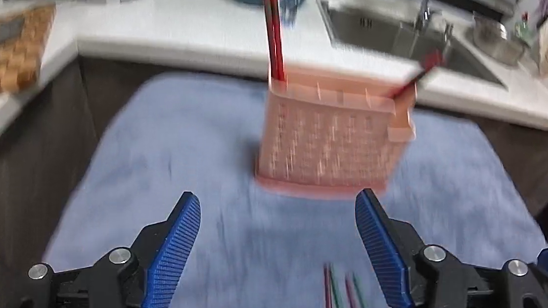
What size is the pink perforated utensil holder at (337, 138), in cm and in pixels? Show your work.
True span ~ 15.9 cm
Edges: (327, 197), (348, 75)
Apparent span = sqrt((348 - 327)**2 + (197 - 75)**2) = 124 px
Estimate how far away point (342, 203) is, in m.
0.376
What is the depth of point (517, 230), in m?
0.347
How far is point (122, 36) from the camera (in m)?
0.564
